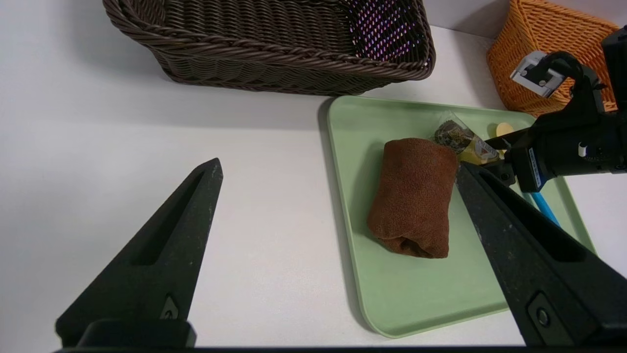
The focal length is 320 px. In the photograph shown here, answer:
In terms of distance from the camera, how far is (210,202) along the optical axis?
0.109m

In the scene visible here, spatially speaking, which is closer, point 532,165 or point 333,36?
point 532,165

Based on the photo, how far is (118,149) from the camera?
28.1 cm

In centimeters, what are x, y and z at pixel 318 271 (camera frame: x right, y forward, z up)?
(0.5, 30.4, -9.0)

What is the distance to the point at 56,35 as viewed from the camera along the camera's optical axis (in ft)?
0.976

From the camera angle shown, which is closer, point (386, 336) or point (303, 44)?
point (386, 336)

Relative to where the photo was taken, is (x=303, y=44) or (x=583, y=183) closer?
(x=303, y=44)

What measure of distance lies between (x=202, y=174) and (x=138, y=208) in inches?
7.84

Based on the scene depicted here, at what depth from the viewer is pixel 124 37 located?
0.320 meters

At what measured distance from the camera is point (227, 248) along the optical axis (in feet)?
0.928

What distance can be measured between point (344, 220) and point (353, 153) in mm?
80

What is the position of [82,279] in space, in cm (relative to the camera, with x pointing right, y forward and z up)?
(-17.6, 23.8, -7.7)

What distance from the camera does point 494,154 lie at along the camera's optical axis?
39.4 centimetres

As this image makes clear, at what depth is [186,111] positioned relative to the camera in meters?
0.316

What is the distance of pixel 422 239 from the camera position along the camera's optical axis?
0.302 m

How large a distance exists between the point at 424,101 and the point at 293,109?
0.201m

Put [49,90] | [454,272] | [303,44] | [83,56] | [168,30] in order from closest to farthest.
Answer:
[168,30], [49,90], [83,56], [454,272], [303,44]

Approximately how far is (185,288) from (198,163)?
232mm

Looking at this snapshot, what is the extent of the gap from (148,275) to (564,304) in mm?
93

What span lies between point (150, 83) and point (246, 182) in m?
0.138

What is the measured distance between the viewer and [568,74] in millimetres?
283

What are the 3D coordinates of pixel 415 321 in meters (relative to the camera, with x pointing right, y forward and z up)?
(0.103, 0.318, -0.145)

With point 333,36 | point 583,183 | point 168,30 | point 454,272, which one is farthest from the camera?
point 583,183
